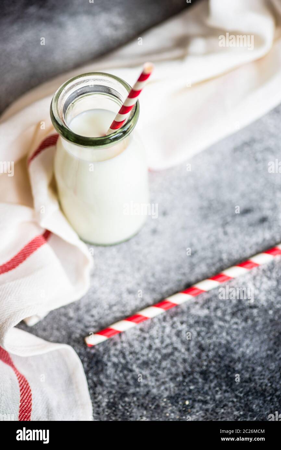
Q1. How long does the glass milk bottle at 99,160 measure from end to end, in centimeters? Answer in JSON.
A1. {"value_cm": 11.3}

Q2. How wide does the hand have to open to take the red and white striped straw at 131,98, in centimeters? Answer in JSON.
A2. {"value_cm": 0.6}

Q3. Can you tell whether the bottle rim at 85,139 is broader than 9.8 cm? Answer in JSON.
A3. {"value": false}

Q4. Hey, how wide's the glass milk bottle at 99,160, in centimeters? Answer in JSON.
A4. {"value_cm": 5.9}

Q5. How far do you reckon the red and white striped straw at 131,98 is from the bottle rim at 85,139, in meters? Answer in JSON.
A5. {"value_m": 0.039}

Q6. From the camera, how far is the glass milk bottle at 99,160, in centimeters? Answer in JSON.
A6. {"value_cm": 41.1}

